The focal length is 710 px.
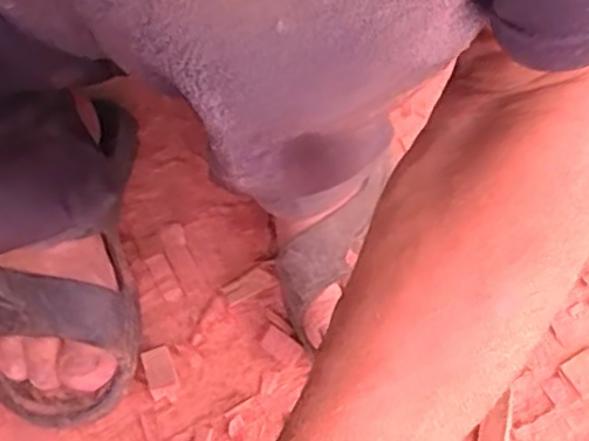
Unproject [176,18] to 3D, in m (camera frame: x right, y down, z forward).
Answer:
(-0.020, -0.035, 0.137)

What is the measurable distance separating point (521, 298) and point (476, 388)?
3.5 centimetres

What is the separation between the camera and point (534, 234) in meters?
0.22

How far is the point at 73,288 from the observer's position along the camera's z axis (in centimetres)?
46.5

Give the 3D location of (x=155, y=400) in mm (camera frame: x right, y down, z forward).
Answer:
(-88, 119, 473)

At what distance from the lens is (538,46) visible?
0.19 meters

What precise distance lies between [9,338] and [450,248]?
0.34 meters

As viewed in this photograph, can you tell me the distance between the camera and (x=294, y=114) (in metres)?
0.17

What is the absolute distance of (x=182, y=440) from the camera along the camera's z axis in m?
0.45

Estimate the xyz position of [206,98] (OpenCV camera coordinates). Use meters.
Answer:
(-0.017, -0.025, 0.159)

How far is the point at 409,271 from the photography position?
237mm

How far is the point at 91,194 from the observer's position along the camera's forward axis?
45.0cm

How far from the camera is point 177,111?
0.58 meters

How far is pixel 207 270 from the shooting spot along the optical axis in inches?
20.22
